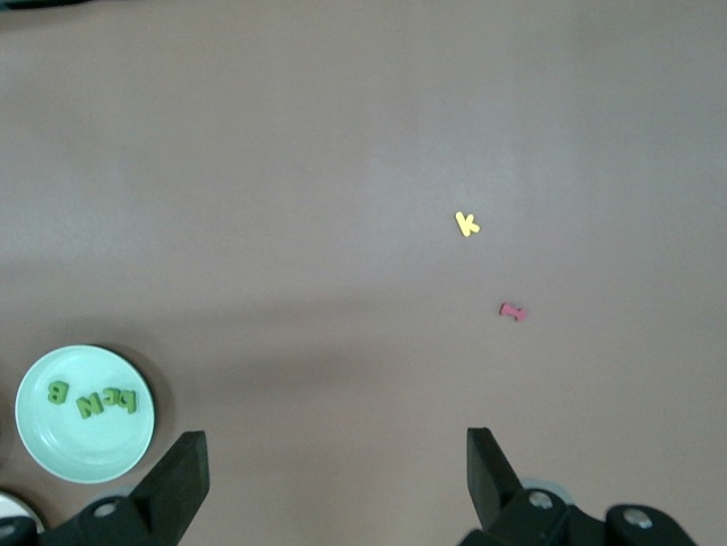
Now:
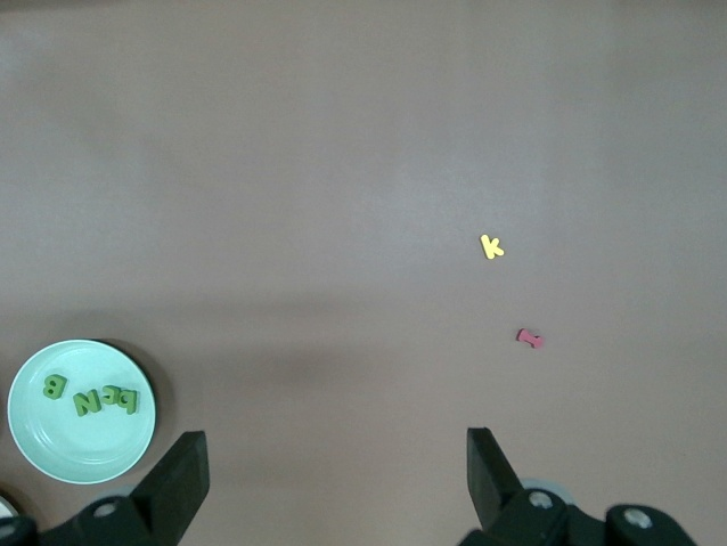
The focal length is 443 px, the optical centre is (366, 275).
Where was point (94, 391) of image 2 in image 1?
[95, 394]
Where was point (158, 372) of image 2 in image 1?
[155, 372]
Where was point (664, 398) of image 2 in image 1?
[654, 362]
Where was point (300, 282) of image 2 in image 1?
[282, 273]
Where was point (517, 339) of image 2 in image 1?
[500, 313]
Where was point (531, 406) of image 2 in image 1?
[520, 379]
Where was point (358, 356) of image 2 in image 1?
[344, 342]
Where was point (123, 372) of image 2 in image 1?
[121, 374]
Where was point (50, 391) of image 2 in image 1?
[54, 397]
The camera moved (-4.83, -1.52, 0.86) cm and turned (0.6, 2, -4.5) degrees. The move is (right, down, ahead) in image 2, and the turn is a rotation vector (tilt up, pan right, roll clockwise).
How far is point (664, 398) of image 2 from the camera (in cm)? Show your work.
Match in image 1: (654, 362)
Lens distortion: small
Corrected for the turn = (654, 362) rotated by (-0.6, -2, 4.5) degrees = (625, 386)
Disparity in x = 625 − 664 = -39 px
Pixels from centre = 625 − 366 = 259 px
Depth = (focal length × move right − pixels from centre × move ahead) ÷ disparity = (443 × (-4.83) − 259 × 0.86) ÷ (-39) = (-2139.69 − 222.74) ÷ (-39) = -2362.43 ÷ (-39) = 60.6 cm
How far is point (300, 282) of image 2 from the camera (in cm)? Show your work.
Match in image 1: (282, 273)
Lens distortion: small
Corrected for the turn = (282, 273) rotated by (-0.6, -2, 4.5) degrees = (266, 270)
Disparity in x = 266 − 300 = -34 px
Pixels from centre = 266 − 366 = -100 px
Depth = (focal length × move right − pixels from centre × move ahead) ÷ disparity = (443 × (-4.83) − (-100) × 0.86) ÷ (-34) = (-2139.69 − (-86)) ÷ (-34) = -2053.69 ÷ (-34) = 60.4 cm
